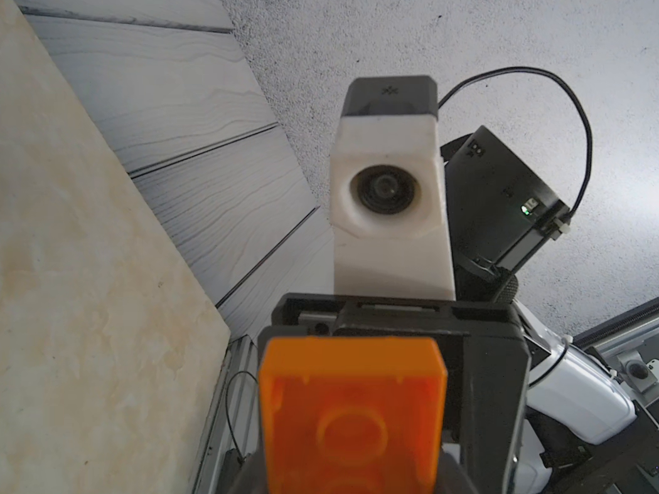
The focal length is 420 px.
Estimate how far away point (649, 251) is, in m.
1.019
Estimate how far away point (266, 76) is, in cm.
77.1
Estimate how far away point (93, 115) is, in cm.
55.3
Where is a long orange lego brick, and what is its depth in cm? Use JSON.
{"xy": [352, 410], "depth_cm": 7.0}
